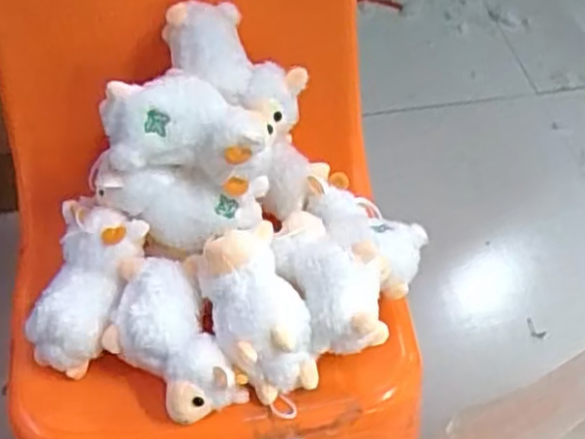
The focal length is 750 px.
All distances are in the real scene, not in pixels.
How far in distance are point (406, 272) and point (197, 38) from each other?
24.3 cm

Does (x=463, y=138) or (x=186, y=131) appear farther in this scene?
(x=463, y=138)

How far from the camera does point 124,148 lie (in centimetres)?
52.1

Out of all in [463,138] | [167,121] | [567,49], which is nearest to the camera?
[167,121]

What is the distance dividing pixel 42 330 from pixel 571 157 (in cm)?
93.2

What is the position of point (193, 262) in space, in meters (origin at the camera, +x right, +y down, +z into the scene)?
(-0.074, 0.033, 0.553)

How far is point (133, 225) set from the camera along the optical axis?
1.815 ft

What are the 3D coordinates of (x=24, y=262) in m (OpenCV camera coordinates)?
(-0.238, 0.038, 0.649)

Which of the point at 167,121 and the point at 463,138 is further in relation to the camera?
the point at 463,138

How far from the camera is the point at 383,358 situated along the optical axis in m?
0.570

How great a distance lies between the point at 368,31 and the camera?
52.51 inches

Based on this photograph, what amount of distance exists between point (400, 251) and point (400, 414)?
126mm

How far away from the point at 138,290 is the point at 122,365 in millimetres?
61

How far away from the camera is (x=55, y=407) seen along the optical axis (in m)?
0.533

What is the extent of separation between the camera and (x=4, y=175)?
968 mm

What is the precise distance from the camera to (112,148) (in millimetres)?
524

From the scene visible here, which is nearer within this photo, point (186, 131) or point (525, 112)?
point (186, 131)

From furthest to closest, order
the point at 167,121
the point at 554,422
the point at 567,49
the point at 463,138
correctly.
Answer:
the point at 567,49, the point at 463,138, the point at 554,422, the point at 167,121

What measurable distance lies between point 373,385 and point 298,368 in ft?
0.248

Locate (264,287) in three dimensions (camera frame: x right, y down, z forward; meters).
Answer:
(-0.020, 0.048, 0.519)

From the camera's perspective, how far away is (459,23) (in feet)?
4.676

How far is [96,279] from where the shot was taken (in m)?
0.534

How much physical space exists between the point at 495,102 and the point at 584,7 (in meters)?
0.330
